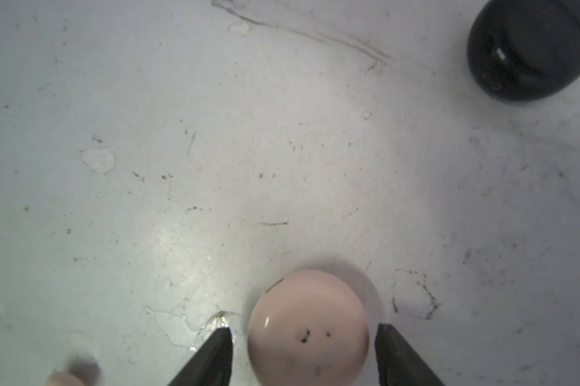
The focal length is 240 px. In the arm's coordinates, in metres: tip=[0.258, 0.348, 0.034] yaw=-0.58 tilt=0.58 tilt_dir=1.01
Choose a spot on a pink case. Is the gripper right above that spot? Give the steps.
Pink case: pixel (307, 354)
Going straight down, the gripper lands at: (302, 340)
Gap right in the image ≈ 0.002 m
Gap up in the image ≈ -0.003 m
Image right, in the arm's axes = (cos(yaw), sin(yaw)) = (cos(-0.58), sin(-0.58)) = (0.836, -0.548)
Image up, in the arm's axes = (-sin(yaw), cos(yaw)) = (0.548, 0.836)
Move = gap right * image right + gap up * image up = 0.002 * (0.836, -0.548) + (-0.003) * (0.548, 0.836) = (0.000, -0.004) m
Target = tip + move = (0.258, 0.348) + (0.000, -0.004) = (0.258, 0.344) m
Length of the move = sqrt(0.000^2 + (-0.004)^2) = 0.004 m
Lined up (within 0.02 m)? 0.004 < 0.02, so yes
